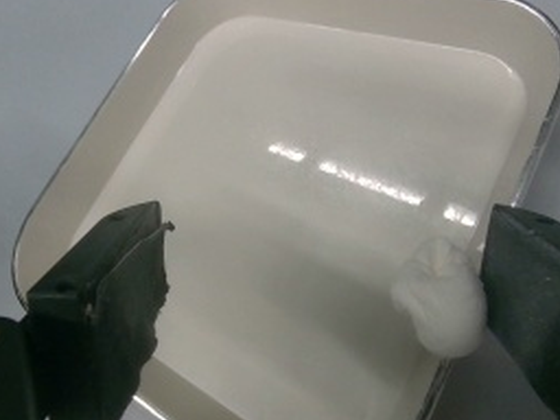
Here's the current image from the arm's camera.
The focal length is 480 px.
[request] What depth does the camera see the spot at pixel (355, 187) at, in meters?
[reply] about 0.15 meters
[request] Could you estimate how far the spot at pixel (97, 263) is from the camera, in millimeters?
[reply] about 73 millimeters
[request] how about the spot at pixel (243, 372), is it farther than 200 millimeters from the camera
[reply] no
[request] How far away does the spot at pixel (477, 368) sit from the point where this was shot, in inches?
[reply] about 5 inches
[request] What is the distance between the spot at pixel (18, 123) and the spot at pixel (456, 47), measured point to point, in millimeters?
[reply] about 204 millimeters
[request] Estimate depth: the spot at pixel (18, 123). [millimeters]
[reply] about 234 millimeters
